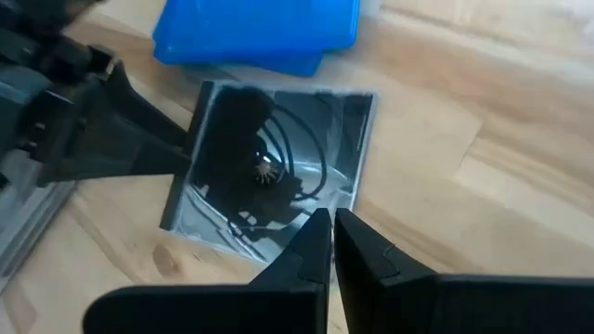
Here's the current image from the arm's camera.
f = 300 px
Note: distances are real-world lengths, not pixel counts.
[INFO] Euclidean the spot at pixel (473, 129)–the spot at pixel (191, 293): 18.3 cm
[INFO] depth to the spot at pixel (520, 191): 15.8 cm
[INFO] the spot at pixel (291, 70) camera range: 22.5 cm
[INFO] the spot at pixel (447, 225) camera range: 16.7 cm
